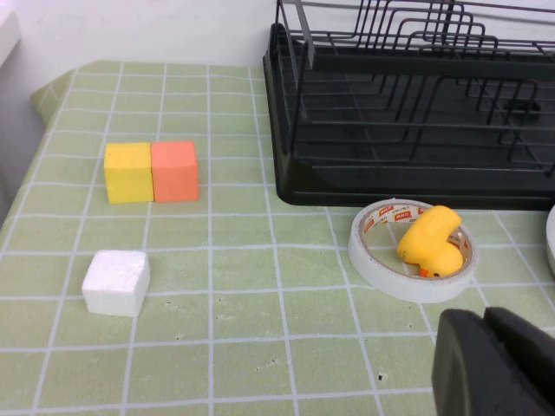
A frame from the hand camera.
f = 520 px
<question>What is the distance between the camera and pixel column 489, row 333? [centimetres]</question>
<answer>9.7 centimetres</answer>
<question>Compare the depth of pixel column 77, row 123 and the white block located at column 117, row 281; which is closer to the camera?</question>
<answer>the white block located at column 117, row 281</answer>
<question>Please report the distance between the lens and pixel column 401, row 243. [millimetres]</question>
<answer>413 millimetres</answer>
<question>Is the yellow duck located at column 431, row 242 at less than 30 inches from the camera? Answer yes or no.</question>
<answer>yes</answer>
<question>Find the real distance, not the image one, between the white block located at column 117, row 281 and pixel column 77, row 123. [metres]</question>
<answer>0.274 metres</answer>
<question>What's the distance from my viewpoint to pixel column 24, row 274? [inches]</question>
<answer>15.0 inches</answer>
